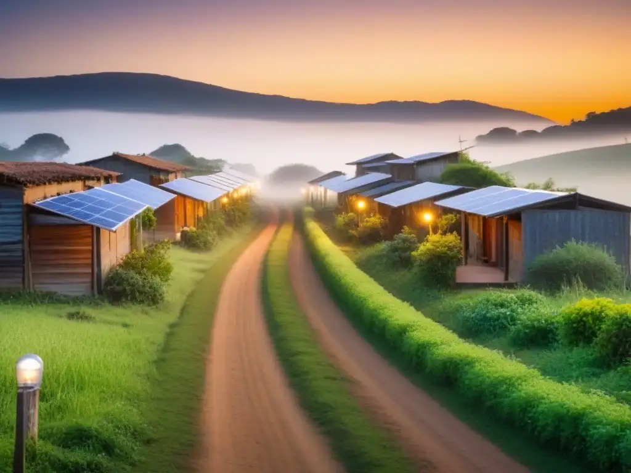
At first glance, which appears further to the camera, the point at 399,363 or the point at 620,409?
the point at 399,363

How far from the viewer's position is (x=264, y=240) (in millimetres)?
45344

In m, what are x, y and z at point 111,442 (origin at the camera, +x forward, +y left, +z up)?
(10.45, 3.06, -3.10)

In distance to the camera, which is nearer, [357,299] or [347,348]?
[347,348]

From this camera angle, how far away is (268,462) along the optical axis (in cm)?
1054

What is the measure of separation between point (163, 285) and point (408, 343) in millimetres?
10126

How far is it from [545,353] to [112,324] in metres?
11.0

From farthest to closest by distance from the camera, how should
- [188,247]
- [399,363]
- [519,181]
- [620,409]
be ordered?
[519,181]
[188,247]
[399,363]
[620,409]

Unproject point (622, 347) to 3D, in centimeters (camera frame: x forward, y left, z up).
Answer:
(1348, -596, -216)

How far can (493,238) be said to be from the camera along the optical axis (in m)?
28.9

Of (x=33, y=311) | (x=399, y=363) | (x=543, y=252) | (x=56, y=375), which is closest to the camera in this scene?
(x=56, y=375)

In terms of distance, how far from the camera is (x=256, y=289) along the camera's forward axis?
2600cm

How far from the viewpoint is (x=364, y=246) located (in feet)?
131

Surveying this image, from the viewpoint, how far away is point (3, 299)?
20.8 meters

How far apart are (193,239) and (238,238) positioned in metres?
9.32

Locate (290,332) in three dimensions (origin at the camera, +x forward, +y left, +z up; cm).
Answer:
(1884, 68, -260)

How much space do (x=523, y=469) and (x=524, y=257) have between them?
13866 millimetres

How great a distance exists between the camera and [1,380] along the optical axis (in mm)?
12094

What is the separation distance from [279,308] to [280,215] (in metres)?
48.4

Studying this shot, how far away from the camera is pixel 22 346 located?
14211 millimetres

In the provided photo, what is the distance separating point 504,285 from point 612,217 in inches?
171

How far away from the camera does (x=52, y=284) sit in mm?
21734
